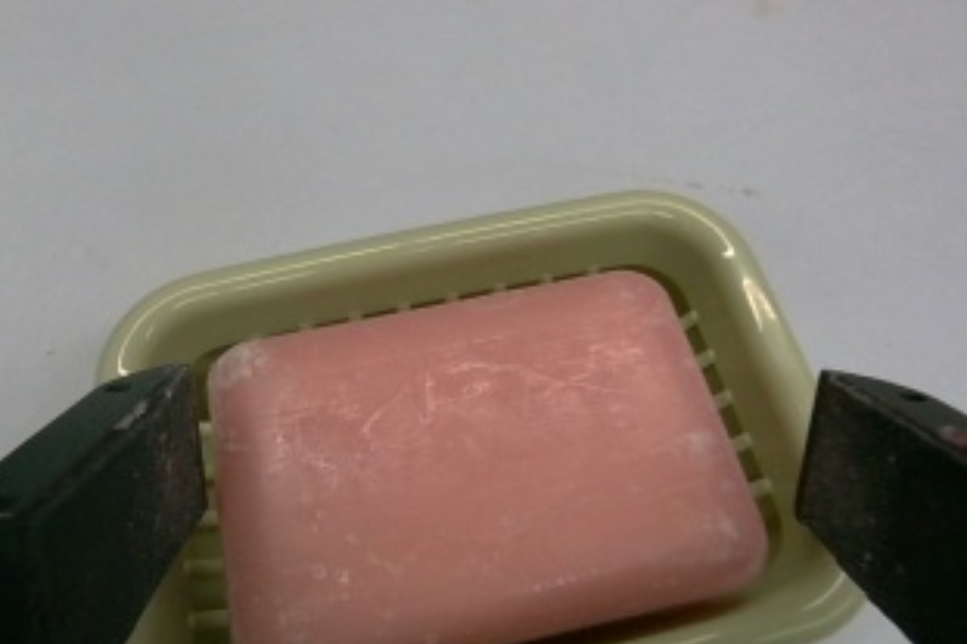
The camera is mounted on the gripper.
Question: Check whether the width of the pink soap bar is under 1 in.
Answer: No

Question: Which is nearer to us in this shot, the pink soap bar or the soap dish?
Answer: Looks like the pink soap bar.

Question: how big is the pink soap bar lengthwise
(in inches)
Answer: Roughly 2.9 in.

